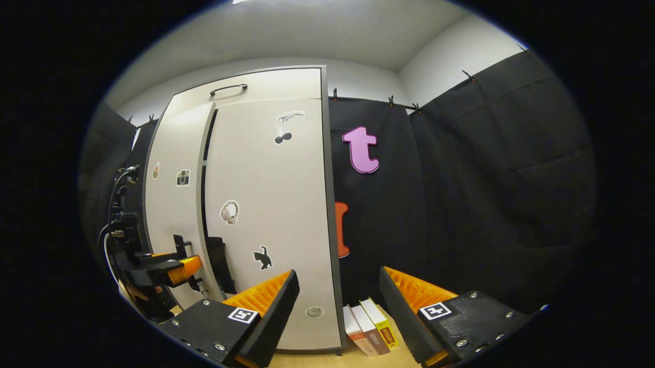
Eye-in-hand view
[request] Check whether the distance from the camera to the point at (296, 209) exceeds 80 cm.
[reply] no
[request] The point at (420, 122) is how far from the camera?
[reply] 105.9 cm
[request] What depth would a depth sensor at the camera report for the point at (453, 252)?
[reply] 68.1 cm
[request] What distance is the point at (370, 270) from the camera at?
[reply] 81.9 cm
[request] Tell me how far into the scene the point at (383, 260) sits, measured from the camera.
[reply] 83.4 cm
[request] Straight-line distance, the point at (370, 270) to the point at (250, 169)?
[reply] 83.8 cm
